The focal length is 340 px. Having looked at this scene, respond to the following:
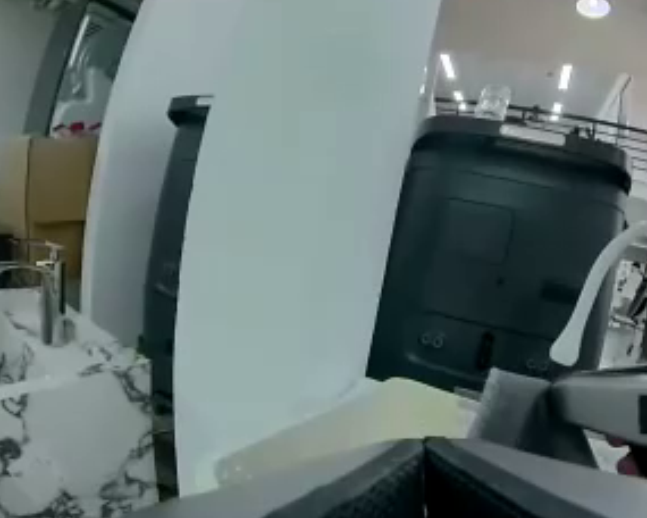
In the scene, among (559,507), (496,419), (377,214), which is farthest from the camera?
(377,214)

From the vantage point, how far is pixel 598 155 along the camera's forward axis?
1.668ft

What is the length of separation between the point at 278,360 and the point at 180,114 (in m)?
0.811

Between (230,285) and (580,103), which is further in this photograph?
(580,103)

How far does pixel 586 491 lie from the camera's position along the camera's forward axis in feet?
0.170

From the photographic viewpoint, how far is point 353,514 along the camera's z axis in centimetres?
6.8

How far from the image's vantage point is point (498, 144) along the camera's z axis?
602mm

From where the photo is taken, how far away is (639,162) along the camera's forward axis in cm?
372.3

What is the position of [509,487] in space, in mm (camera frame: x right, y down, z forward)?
(39, 53, 61)

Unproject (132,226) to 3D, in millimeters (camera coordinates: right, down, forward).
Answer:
(-639, -108, 1131)

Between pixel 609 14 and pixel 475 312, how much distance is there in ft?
20.167

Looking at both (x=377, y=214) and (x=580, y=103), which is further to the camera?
(x=580, y=103)

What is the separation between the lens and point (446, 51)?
5.125 m

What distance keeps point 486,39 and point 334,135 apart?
19.877ft

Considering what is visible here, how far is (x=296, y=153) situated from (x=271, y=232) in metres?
0.104

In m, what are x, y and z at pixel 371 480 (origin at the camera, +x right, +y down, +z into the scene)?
(0.009, 0.055, 0.076)

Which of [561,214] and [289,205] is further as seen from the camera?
[561,214]

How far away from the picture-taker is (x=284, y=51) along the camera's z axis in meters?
0.417

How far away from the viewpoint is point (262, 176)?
1.433 feet

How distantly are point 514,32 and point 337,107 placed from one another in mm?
6048

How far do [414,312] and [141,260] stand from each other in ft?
3.070

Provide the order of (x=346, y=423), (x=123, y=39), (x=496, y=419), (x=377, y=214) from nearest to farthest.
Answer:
(x=496, y=419) < (x=346, y=423) < (x=377, y=214) < (x=123, y=39)

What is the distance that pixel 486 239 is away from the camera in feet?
2.121
